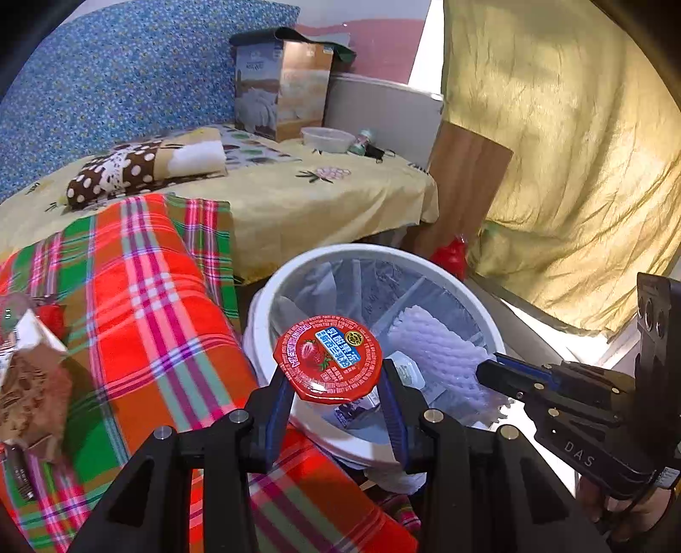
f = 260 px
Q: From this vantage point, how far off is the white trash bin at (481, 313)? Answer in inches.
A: about 10.2 inches
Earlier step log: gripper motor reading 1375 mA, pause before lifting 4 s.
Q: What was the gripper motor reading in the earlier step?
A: The gripper motor reading was 1375 mA.
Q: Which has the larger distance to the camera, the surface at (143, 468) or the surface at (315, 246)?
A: the surface at (315, 246)
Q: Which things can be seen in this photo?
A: There is a round red-lidded cup, a black gripper, a lined bin, a plaid cloth, a cardboard box, a plastic tub, a polka-dot cushion and a curtain.
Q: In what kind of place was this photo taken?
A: Indoors, in a lived-in room
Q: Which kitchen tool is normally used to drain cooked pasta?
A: A colander
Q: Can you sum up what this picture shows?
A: A black gripper holds a small cup with a round red lid over a lined bin, in a room with cloth-covered furniture and a yellowish curtain.
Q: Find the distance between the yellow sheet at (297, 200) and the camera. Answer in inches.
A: about 22.5 inches
